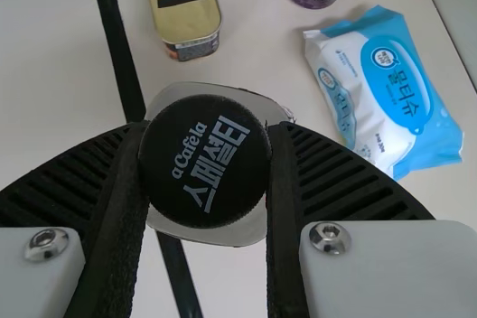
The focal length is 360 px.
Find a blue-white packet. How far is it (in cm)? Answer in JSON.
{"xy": [393, 118], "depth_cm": 27.2}
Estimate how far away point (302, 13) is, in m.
0.35
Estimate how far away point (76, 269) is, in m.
0.06
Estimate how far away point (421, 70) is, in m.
0.28
